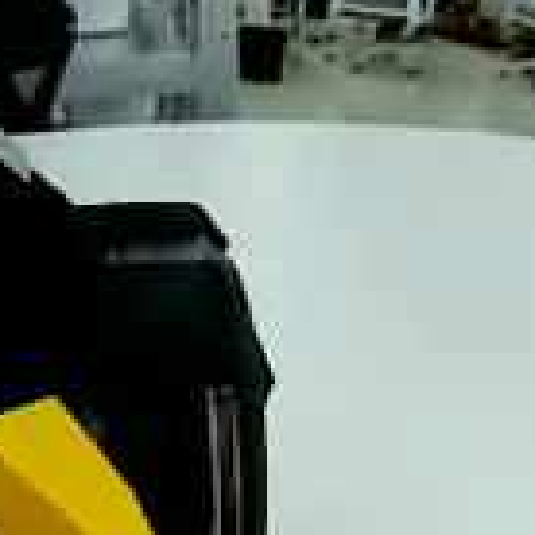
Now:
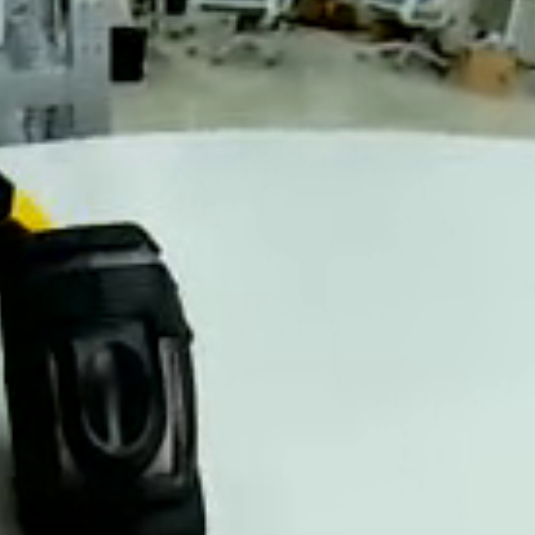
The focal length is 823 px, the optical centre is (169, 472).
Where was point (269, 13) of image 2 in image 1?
[410, 22]
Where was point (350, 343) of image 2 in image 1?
[486, 392]
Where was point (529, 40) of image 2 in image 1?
out of view
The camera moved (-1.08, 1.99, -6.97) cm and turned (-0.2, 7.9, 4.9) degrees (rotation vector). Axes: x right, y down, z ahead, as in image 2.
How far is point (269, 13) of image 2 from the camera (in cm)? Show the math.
Same point in image 1: (410, 22)
Lens distortion: too large to triangulate
Depth by eye: about 432.1 cm
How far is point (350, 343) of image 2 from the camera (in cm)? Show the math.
Same point in image 1: (486, 392)
Lens distortion: too large to triangulate
Depth by eye: about 33.7 cm
